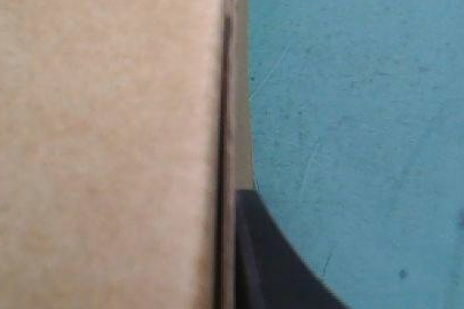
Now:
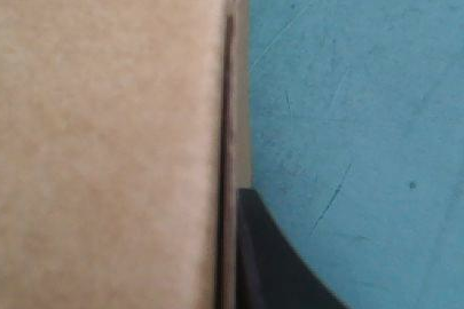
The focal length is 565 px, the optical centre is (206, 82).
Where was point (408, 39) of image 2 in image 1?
[379, 106]
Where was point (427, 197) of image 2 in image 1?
[422, 287]
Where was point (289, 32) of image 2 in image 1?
[249, 107]
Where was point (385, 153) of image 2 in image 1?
[368, 238]
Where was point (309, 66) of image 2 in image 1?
[274, 143]
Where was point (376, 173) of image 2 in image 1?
[360, 262]
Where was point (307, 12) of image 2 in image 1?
[267, 83]
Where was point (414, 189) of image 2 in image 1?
[405, 278]
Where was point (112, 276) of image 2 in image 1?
moved
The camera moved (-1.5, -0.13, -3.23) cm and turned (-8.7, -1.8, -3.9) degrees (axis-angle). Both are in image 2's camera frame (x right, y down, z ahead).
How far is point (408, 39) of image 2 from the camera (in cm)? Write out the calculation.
In image 1: (379, 106)
Lens distortion: small
Corrected for the turn = (379, 106) rotated by (8.7, 1.8, 3.9) degrees = (400, 32)
Parallax in x = 400 - 408 = -8 px, too small to triangulate
Estimated depth ~ 31.1 cm
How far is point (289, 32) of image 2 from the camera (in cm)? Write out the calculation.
In image 1: (249, 107)
Lens distortion: small
Corrected for the turn = (249, 107) rotated by (8.7, 1.8, 3.9) degrees = (268, 24)
Parallax in x = 268 - 289 = -21 px
Pixels from centre = 268 - 206 = 62 px
Depth = (focal length * move right - pixels from centre * move ahead) / parallax = (565 * (-1.5) - 62 * (-3.23)) / (-21) = (-847.5 - (-200.26)) / (-21) = -647.24 / (-21) = 30.8 cm
